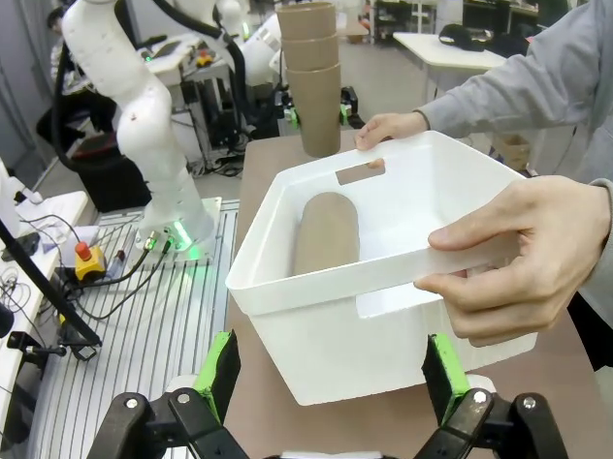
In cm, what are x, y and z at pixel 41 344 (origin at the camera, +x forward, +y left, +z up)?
(64.6, 64.1, -27.2)

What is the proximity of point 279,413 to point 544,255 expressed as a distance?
1.347 feet

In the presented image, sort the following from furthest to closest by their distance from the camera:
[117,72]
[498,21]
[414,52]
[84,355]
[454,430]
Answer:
[498,21] → [414,52] → [84,355] → [117,72] → [454,430]

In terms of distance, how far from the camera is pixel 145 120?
0.61m

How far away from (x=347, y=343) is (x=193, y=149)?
95.98 inches

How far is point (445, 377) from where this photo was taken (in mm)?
102

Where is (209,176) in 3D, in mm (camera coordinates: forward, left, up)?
(2403, 677, 373)

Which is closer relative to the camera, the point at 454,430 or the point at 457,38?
the point at 454,430

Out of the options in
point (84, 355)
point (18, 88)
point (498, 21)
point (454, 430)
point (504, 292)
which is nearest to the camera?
point (454, 430)

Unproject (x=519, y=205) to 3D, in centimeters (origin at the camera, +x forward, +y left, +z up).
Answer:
(15.9, -11.0, 1.3)

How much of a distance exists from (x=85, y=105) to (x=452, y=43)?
2.77 metres

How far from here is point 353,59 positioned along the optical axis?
391.6 centimetres

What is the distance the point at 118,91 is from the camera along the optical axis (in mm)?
598

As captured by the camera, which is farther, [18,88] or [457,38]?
[18,88]

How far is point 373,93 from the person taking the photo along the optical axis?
312.9 centimetres

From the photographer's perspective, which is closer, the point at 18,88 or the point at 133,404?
the point at 133,404

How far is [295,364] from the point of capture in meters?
0.27

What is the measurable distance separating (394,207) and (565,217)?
0.38 metres

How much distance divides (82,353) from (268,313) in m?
0.67

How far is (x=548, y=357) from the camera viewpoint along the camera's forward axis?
44.2 cm

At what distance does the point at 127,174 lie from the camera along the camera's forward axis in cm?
206.0

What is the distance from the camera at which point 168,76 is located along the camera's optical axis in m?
2.12

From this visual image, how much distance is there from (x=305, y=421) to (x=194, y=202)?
59.5 centimetres
